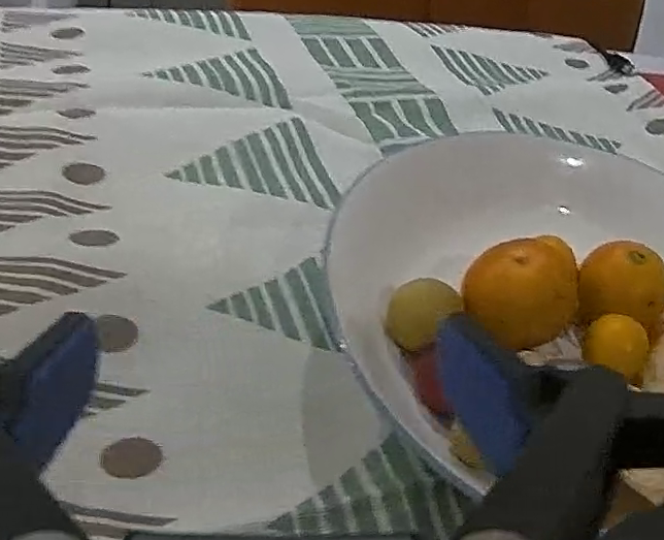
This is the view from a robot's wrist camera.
- lens-to-point at (x=389, y=143) distance: 0.369 metres.
- the point at (x=351, y=268) depth (from camera): 0.257 metres.
- the point at (x=312, y=57) distance from lens: 0.431 metres.
- the point at (x=0, y=348) depth estimate: 0.232 metres.
